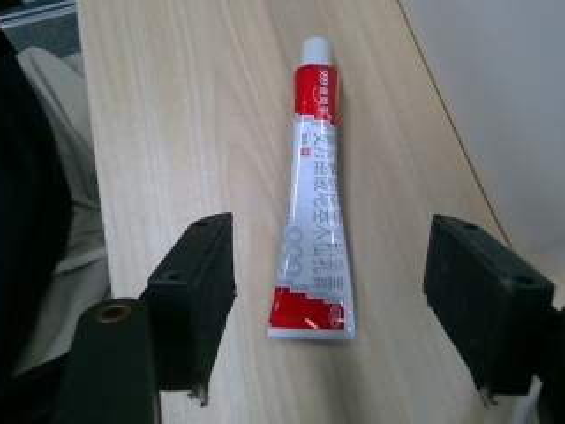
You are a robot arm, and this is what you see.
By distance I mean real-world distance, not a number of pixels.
1. Next, the distance between the spot at (260, 126) and the spot at (346, 66). Round it.
5 centimetres
2. Length of the straight line joining the spot at (228, 377) and the spot at (29, 76)? Round it.
29 centimetres
3. Find the difference in distance from the camera, the spot at (260, 126) versus the spot at (228, 377). Round it.
3 centimetres
